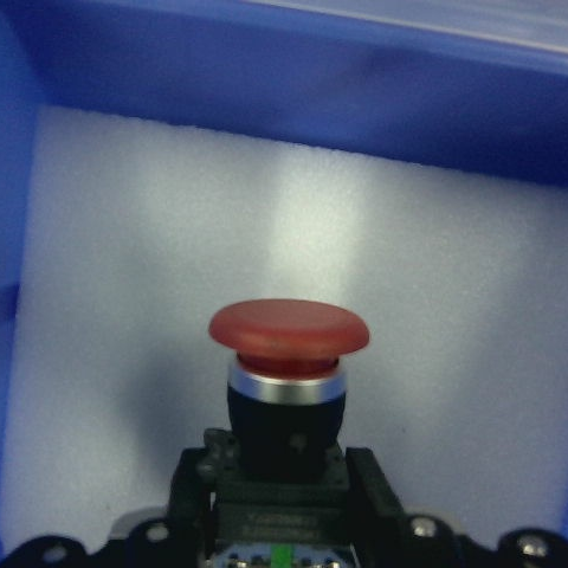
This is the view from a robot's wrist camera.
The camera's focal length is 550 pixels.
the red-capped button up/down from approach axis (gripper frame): up: 0.048 m
